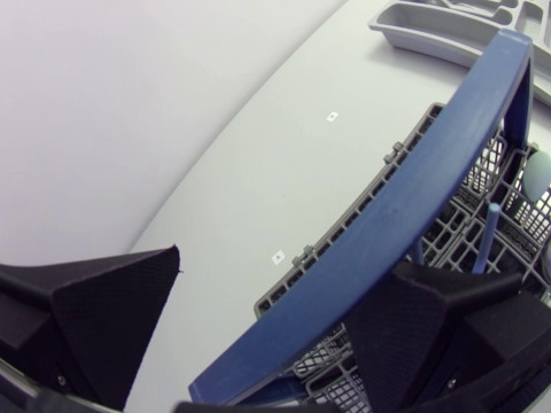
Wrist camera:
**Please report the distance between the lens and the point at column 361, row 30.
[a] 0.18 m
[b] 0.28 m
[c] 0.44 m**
c

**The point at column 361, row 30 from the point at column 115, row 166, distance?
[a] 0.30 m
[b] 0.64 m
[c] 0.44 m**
b

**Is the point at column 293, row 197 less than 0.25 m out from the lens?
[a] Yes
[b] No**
b

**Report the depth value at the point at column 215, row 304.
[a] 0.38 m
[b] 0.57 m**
a

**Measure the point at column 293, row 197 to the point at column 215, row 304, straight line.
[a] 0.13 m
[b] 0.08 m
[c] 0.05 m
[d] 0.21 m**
d

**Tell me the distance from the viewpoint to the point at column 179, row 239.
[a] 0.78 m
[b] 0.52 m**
b

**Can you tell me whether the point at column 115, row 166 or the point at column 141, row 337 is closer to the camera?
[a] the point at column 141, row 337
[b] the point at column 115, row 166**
a

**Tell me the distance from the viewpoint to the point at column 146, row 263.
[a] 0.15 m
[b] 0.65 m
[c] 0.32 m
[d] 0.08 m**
d

